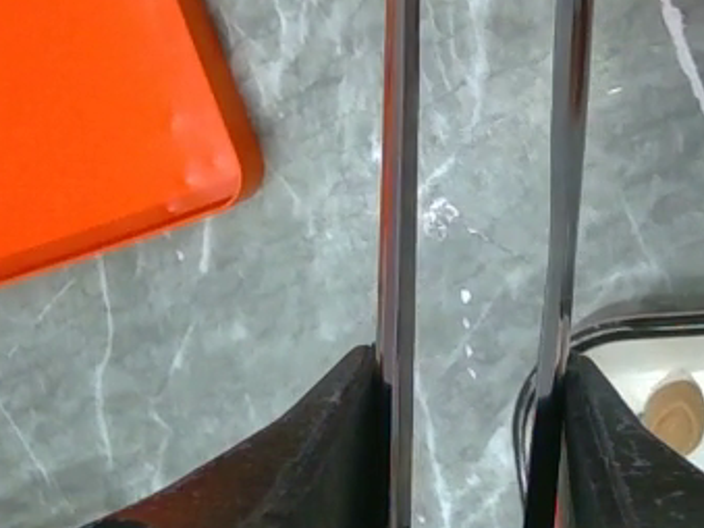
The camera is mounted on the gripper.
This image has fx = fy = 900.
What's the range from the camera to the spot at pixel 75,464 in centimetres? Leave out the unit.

40.6

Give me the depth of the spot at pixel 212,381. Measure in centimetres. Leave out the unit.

36.8

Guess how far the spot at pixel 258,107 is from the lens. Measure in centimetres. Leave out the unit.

32.6

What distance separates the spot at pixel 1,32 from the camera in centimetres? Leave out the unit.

35.2

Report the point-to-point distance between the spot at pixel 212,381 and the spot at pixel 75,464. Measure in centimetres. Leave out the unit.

8.3

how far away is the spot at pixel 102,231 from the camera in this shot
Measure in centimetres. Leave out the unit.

36.2

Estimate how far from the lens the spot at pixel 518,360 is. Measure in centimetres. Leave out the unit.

31.6

